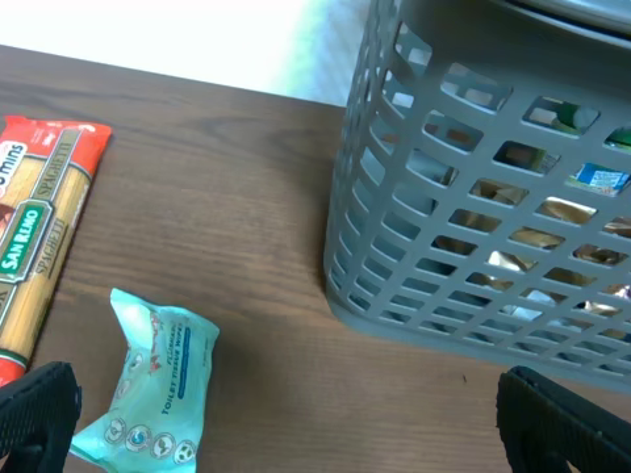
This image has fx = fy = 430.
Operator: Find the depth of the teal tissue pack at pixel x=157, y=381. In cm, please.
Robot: about 25 centimeters
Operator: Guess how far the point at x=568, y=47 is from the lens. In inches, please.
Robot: about 6 inches
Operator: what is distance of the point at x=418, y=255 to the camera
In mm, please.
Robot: about 260 millimeters
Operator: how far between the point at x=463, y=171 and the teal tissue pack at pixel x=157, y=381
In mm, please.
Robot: about 204 millimeters
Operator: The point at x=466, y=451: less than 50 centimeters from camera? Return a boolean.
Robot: true
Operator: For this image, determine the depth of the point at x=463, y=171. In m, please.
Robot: about 0.21 meters
